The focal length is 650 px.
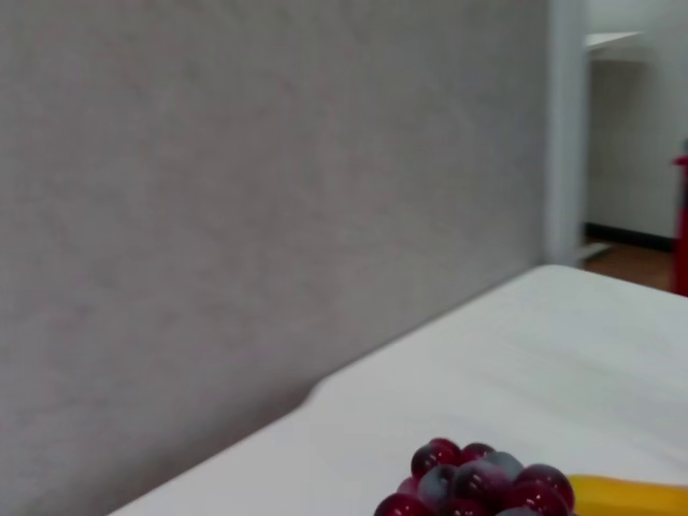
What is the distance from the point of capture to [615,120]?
239.5cm

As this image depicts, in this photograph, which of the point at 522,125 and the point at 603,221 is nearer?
the point at 522,125

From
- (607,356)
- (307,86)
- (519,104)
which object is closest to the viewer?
(307,86)

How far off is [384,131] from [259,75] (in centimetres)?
16.0

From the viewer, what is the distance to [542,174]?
872mm

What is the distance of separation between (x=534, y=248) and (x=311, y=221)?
15.64 inches

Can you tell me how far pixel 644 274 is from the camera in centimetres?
231.3

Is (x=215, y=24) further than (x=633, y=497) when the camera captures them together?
Yes

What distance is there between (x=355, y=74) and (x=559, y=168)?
37.4 cm

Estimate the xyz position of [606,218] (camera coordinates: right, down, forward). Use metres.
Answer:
(1.046, -0.164, 2.560)

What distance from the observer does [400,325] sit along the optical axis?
76.9cm

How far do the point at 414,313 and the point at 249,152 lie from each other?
1.007 ft

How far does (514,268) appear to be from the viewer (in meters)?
0.88

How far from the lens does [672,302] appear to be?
0.76 metres

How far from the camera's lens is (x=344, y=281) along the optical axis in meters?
0.69

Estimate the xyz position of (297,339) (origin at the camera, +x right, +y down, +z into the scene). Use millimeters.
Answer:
(-41, 80, 671)

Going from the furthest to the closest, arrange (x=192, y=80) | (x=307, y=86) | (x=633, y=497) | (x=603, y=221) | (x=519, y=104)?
(x=603, y=221), (x=519, y=104), (x=307, y=86), (x=192, y=80), (x=633, y=497)

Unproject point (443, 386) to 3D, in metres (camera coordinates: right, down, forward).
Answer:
(0.109, 0.128, 0.670)

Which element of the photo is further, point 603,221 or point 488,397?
point 603,221

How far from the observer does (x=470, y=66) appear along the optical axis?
2.404 ft

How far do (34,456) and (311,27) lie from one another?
0.43 meters

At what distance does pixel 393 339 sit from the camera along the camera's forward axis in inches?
30.31

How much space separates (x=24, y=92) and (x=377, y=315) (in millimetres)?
426
